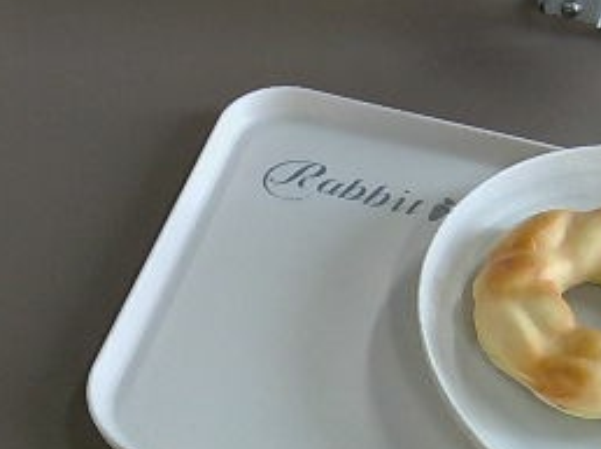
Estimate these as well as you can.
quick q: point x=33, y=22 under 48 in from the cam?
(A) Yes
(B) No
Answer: (A) Yes
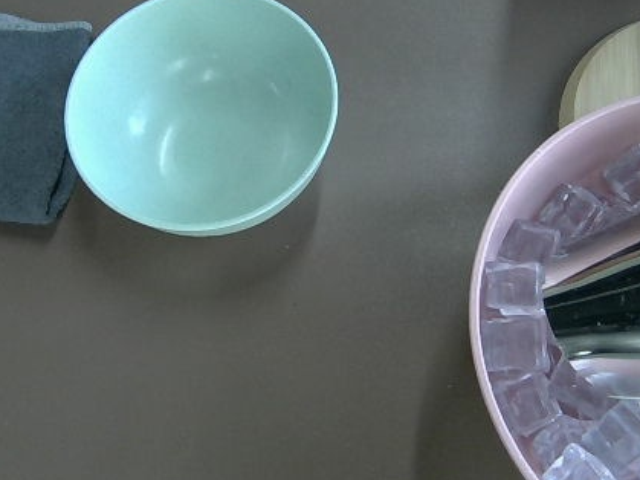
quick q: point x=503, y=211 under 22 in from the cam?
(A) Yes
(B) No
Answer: (A) Yes
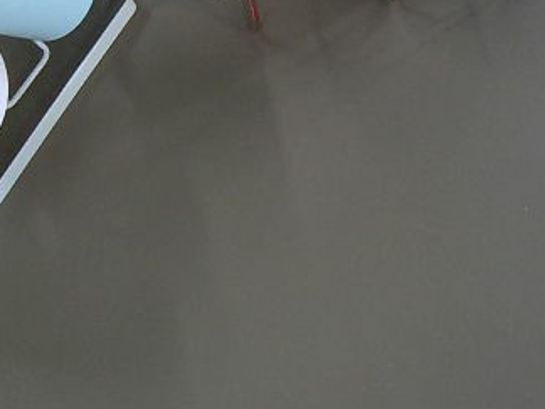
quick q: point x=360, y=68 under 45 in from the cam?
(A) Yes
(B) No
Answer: (A) Yes
